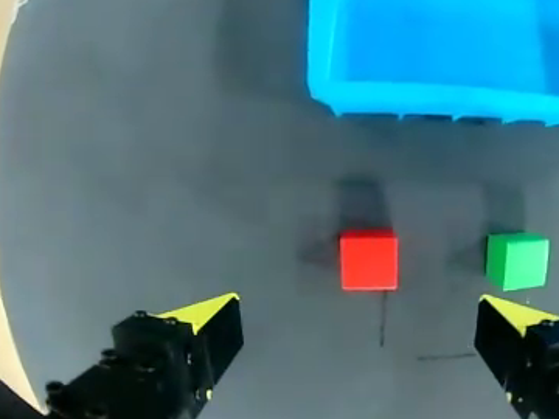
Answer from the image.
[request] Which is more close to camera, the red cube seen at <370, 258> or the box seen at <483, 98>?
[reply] box
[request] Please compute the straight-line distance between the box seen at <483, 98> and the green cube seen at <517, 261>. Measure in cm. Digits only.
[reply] 9.9
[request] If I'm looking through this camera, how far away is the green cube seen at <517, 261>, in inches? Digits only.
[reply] 5.7
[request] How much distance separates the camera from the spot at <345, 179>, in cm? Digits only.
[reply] 19.2
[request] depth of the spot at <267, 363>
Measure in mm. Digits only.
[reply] 217
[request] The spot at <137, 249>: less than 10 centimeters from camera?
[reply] No.
